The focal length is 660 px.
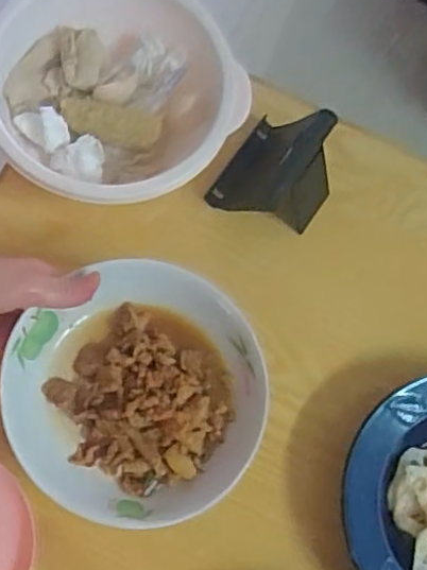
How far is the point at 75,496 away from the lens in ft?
1.423

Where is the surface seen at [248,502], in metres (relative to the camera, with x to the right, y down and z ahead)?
(0.026, 0.172, 0.519)

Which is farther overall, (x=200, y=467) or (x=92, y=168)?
(x=92, y=168)

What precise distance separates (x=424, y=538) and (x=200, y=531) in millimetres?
166

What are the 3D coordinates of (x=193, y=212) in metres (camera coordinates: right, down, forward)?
(-0.019, -0.062, 0.588)

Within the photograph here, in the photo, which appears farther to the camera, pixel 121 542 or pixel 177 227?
pixel 177 227

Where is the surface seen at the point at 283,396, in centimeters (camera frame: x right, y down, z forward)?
(5.6, 9.3, 55.8)

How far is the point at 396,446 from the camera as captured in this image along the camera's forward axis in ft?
1.747

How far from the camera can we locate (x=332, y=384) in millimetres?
561

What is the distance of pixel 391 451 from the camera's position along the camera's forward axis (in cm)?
53.1

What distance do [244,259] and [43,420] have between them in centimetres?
24.1

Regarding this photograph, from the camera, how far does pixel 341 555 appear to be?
50.9 centimetres

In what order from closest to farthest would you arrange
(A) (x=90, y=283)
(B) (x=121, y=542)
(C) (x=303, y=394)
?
(A) (x=90, y=283) → (B) (x=121, y=542) → (C) (x=303, y=394)

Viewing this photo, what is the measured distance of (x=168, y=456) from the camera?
0.452 metres

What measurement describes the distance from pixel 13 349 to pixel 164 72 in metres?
0.288

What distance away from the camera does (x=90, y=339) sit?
47.9 centimetres

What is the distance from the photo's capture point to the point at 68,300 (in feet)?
1.454

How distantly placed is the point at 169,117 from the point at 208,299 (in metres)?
0.176

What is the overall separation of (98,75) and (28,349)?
0.257 meters

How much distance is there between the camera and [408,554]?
51.3cm

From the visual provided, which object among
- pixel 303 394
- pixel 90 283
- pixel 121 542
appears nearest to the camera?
pixel 90 283

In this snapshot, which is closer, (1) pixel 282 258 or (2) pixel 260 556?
(2) pixel 260 556

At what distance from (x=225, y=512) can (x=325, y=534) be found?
3.04 inches
